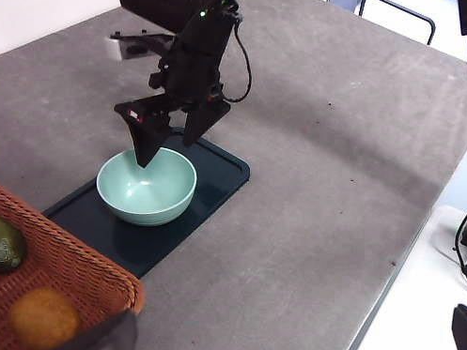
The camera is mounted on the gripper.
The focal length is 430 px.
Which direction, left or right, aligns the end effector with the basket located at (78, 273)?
left
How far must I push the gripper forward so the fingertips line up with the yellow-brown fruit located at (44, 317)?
around 25.4 centimetres
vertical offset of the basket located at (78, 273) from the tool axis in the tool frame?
15.4 centimetres down
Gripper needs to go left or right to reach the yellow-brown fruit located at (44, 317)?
left
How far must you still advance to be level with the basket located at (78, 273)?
around 31.7 centimetres
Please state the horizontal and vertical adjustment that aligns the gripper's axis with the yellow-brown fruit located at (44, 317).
24.8 centimetres left, 16.9 centimetres down
